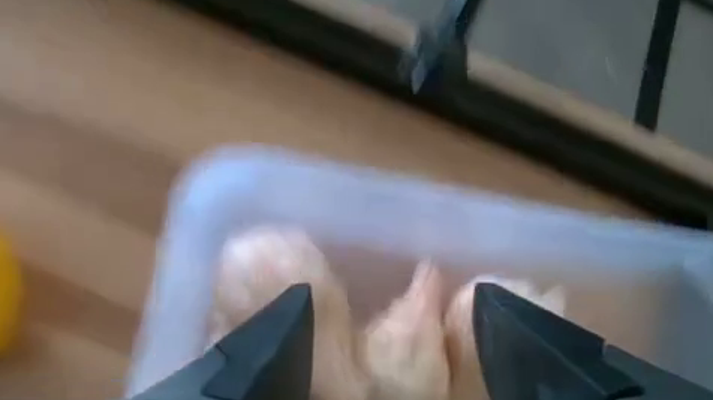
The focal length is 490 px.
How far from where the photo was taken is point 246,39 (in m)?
0.221

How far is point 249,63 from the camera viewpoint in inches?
8.58

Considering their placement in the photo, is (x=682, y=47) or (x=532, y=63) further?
(x=682, y=47)

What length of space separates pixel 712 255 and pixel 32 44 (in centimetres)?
27.2

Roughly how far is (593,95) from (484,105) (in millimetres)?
1314

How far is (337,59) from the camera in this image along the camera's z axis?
21.8cm

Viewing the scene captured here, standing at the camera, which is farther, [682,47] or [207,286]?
[682,47]

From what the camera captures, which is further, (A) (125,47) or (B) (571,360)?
(A) (125,47)

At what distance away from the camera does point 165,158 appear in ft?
0.649

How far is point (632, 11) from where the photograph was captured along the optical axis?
1490 millimetres

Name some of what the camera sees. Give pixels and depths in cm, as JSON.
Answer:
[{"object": "whitish basket", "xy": [241, 191], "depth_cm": 13.8}]

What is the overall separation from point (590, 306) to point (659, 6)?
169.7 cm

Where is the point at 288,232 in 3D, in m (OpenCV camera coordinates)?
(-0.020, 0.010, 0.145)

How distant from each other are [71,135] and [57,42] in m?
0.043

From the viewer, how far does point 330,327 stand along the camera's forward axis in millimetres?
145

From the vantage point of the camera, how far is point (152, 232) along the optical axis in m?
0.188

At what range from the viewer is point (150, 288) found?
18.1 centimetres

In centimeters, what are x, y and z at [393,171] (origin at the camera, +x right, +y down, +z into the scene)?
(1.6, -1.2, 21.4)
